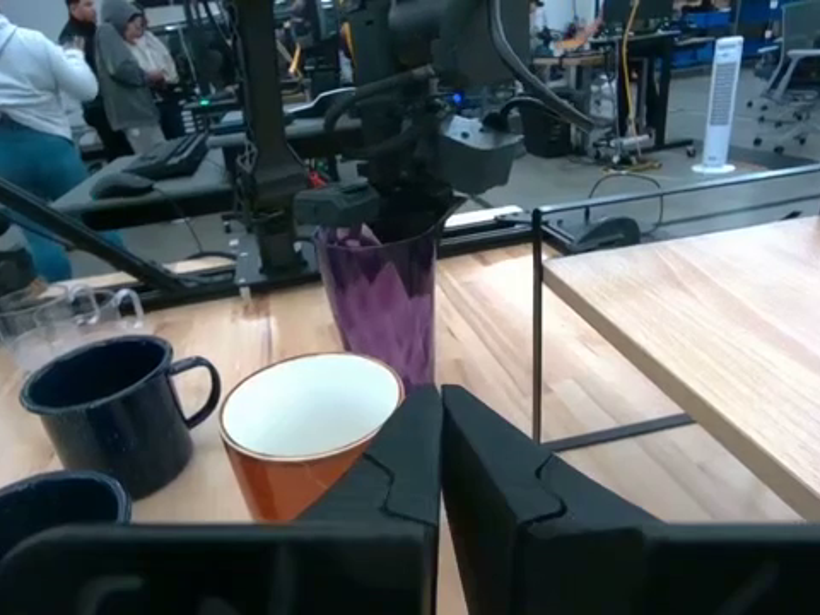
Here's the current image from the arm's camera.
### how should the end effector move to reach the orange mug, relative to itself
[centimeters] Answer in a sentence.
Seen from the gripper's frame, the fingertips reach the orange mug by moving 5.5 cm left, 8.8 cm down and 14.6 cm forward.

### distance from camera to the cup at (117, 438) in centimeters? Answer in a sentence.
The distance between the camera and the cup at (117, 438) comes out to 37.4 cm.

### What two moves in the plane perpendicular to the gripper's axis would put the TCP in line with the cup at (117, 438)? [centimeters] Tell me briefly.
Move 19.9 cm left and 15.6 cm down.

